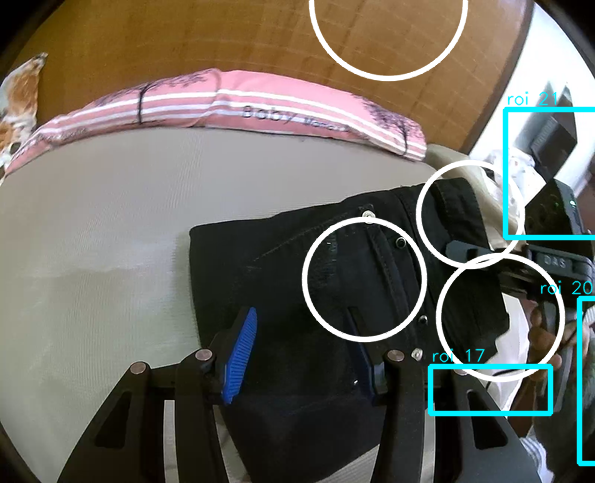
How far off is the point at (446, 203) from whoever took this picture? 6.5 in
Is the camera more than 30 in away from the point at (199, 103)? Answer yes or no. no
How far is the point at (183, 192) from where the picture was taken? 10.0 in
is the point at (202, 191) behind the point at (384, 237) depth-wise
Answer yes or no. yes
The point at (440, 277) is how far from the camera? 5.9 in
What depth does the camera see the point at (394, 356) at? 2.9 in
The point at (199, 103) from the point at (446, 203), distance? 15.2 in
